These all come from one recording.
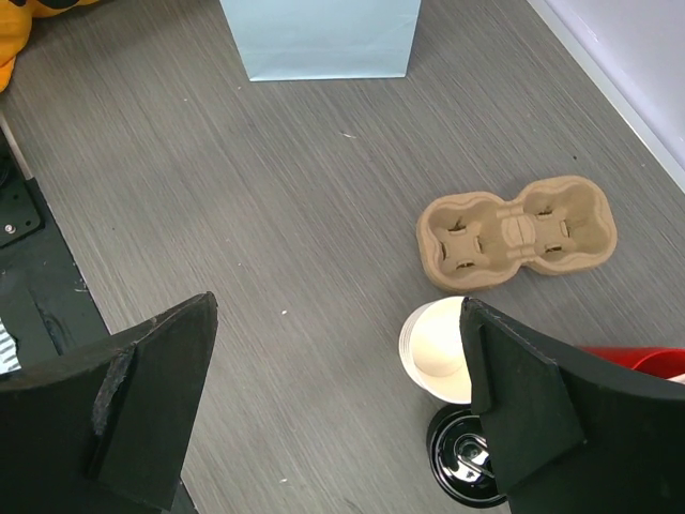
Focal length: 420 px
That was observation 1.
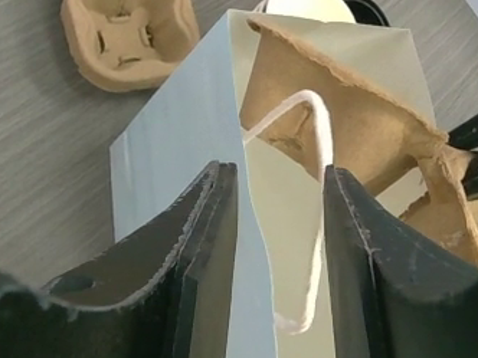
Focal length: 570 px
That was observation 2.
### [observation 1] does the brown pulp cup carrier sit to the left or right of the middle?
Right.

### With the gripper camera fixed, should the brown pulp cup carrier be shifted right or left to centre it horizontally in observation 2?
Right.

